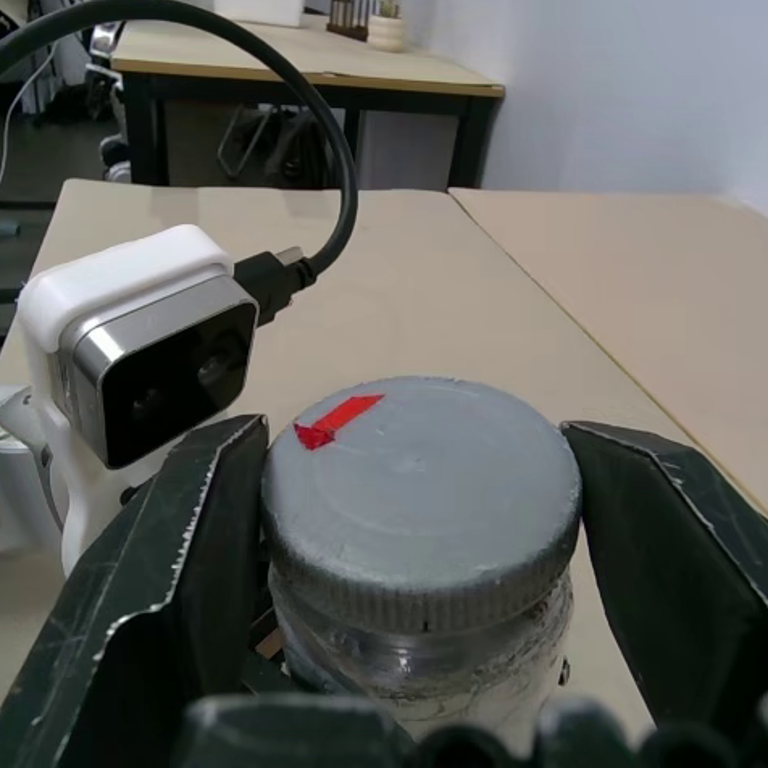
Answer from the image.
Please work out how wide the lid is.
approx. 4.2cm
